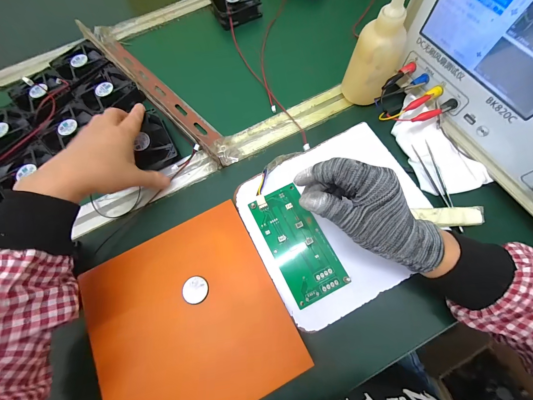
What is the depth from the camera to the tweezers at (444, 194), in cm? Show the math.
Opposite edges: (413, 145), (459, 232)
True span across the view ≈ 12.4 cm
Apparent span = √((459 − 413)² + (232 − 145)²) = 98 px
Focal length ≈ 240 px
Depth = focal length × true span / apparent span = 240 × 12.4 / 98 = 30.4 cm
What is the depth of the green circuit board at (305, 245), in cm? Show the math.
Opposite edges: (272, 192), (326, 295)
True span across the view ≈ 13.8 cm
Apparent span = √((326 − 272)² + (295 − 192)²) = 116 px
Depth = focal length × true span / apparent span = 240 × 13.8 / 116 = 28.6 cm
